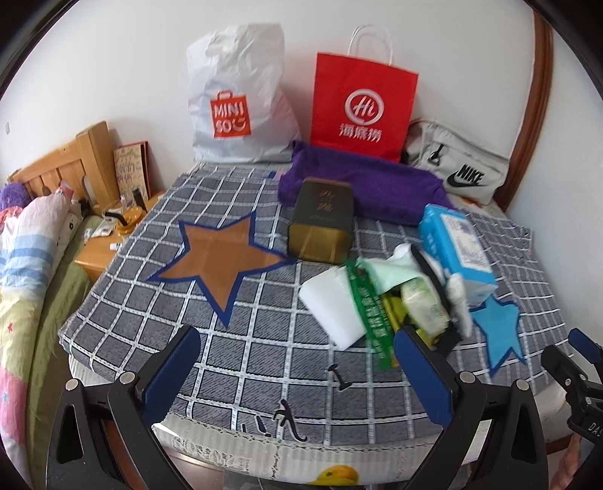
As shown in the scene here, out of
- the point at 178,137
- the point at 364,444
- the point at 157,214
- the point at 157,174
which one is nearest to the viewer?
the point at 364,444

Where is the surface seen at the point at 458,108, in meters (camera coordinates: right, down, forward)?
(0.472, -0.450, 0.443)

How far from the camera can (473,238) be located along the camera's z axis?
28.9 cm

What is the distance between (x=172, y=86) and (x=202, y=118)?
0.907ft

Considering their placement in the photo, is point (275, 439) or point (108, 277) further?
point (108, 277)

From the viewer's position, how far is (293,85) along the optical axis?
47.4cm

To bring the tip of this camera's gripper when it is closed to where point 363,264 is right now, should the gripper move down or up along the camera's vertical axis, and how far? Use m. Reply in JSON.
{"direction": "up", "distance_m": 0.032}

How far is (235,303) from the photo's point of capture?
256 millimetres

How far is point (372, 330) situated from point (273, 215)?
0.235 metres

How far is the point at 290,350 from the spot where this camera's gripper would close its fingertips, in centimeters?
11.0

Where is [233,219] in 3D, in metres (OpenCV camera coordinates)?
(-0.102, -0.068, 0.357)

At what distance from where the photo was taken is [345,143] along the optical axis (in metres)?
0.488

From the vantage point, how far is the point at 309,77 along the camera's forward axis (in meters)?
0.454

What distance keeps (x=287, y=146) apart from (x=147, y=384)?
1.672 feet

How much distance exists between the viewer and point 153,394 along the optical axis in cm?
6.0

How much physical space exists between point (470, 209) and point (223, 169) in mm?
612

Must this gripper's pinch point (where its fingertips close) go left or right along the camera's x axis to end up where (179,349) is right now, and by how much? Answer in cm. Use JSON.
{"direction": "left", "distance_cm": 5.0}

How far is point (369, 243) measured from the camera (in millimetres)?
344

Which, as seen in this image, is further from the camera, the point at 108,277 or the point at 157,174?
the point at 157,174

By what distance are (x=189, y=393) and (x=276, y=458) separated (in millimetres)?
104

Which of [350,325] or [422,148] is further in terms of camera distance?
[422,148]

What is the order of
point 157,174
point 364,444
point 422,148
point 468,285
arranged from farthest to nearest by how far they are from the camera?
1. point 157,174
2. point 422,148
3. point 468,285
4. point 364,444

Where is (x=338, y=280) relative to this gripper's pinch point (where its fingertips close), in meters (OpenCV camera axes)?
(0.042, -0.015, 0.104)

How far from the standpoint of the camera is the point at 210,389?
189 millimetres

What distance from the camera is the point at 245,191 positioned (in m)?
0.415

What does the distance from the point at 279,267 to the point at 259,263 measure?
0.028m

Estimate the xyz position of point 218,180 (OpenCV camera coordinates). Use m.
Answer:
(-0.161, -0.166, 0.432)
